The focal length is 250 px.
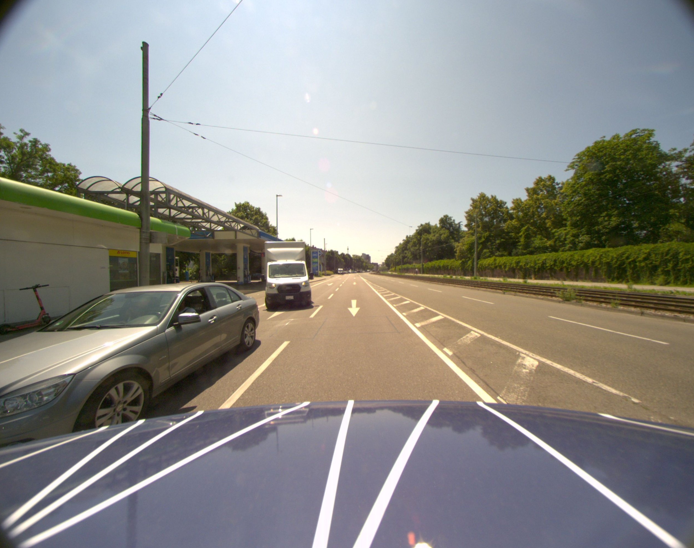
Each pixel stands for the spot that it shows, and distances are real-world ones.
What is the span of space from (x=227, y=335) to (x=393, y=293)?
46.3 ft

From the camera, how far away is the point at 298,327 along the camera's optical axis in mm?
7696

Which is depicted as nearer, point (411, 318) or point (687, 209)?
point (411, 318)

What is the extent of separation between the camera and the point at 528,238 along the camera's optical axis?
32.9m

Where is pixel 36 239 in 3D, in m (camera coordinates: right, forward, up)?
(-9.62, 7.98, 1.07)

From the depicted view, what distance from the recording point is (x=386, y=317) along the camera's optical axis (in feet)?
28.3

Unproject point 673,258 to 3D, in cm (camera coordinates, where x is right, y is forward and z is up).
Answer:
(2164, 1617, 98)

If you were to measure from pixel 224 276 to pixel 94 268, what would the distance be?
139ft

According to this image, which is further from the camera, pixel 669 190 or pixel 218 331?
pixel 669 190

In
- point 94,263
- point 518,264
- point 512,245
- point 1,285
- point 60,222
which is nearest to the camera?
point 1,285

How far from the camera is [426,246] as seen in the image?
73.2m

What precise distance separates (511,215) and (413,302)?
40.5 m

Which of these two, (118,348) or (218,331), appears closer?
(118,348)

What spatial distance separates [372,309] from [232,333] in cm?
688

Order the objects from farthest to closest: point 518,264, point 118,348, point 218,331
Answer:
point 518,264 → point 218,331 → point 118,348

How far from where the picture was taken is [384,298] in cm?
1426

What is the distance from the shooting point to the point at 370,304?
12.0 metres

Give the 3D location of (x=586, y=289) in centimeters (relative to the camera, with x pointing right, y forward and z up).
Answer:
(1668, 1709, -106)

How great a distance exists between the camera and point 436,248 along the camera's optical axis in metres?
70.0

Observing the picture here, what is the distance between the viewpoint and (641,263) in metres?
18.0

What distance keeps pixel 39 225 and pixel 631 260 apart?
32917mm

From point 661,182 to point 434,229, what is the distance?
51228 millimetres

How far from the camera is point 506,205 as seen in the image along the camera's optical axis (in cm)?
4587
